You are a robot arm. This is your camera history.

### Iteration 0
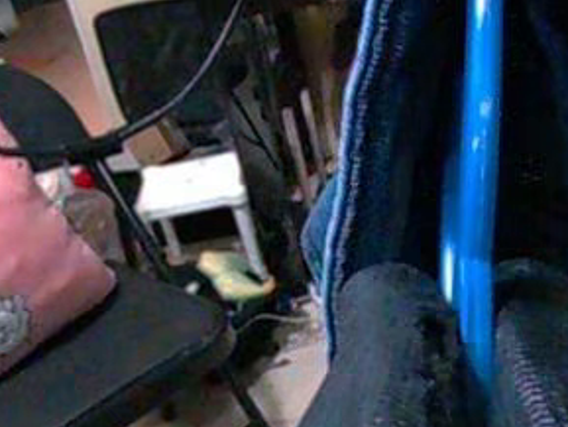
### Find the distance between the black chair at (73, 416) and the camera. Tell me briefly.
Looks like 36.5 inches.

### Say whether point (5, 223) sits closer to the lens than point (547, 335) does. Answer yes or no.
No


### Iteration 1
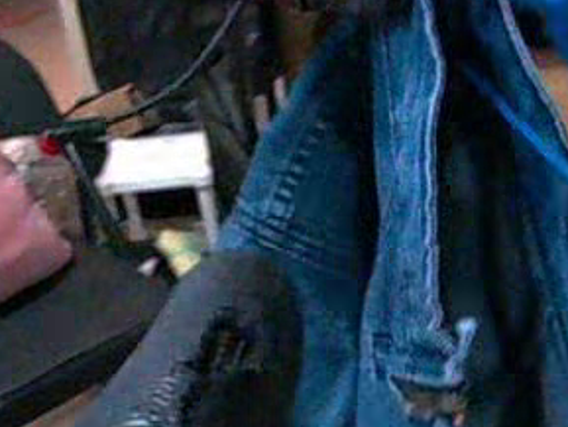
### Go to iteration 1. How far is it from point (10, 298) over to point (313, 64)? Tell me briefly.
approx 33.3 inches

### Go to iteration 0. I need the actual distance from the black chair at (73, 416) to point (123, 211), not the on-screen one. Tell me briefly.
roughly 12.9 inches


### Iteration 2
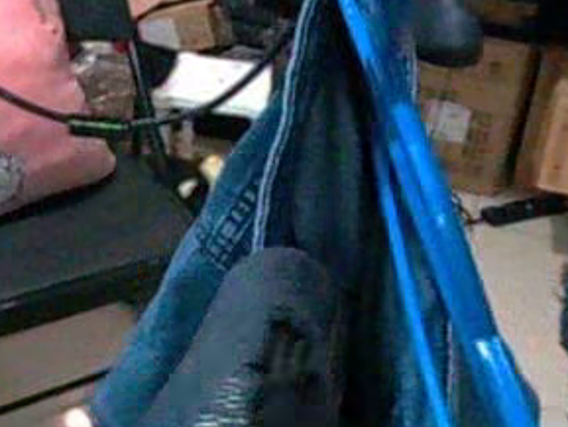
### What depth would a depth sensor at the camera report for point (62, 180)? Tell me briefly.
Approximately 42.0 inches.

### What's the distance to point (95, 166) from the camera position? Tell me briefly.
About 43.0 inches from the camera.

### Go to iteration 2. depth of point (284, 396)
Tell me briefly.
It's roughly 2.9 inches from the lens.


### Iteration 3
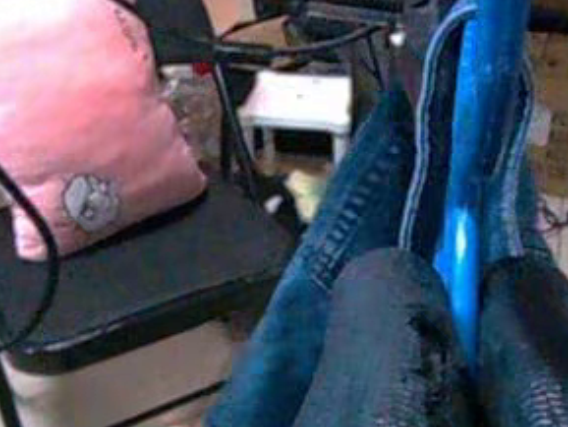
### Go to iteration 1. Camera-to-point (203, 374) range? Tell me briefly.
It's 2.8 inches away.


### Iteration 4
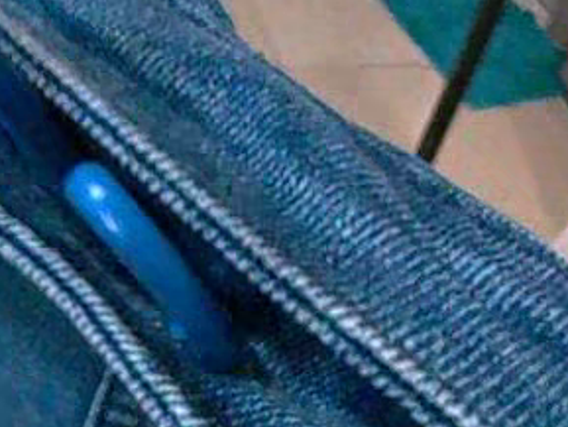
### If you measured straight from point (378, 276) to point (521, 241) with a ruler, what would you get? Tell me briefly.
I get 0.8 inches.

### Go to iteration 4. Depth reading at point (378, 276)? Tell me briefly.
Somewhere near 2.8 inches.


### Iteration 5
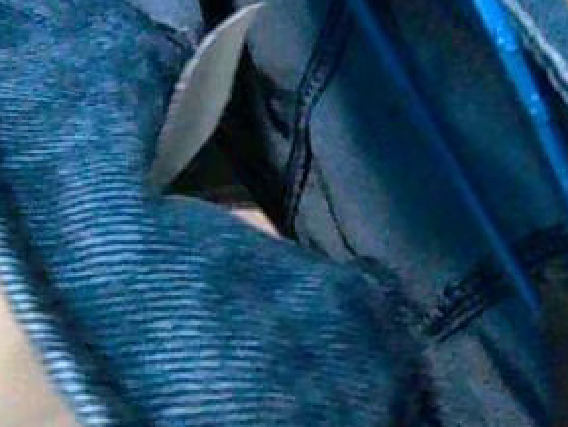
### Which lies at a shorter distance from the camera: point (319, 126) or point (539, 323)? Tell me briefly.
Point (539, 323) is nearer.

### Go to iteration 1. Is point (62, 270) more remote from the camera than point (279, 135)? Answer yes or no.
Yes

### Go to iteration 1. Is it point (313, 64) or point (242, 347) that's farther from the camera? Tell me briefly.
point (313, 64)

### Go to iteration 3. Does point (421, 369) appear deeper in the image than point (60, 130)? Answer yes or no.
No

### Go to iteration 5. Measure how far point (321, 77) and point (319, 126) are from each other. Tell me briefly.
About 0.4 inches apart.

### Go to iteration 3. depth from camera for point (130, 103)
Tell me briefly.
Approximately 40.3 inches.

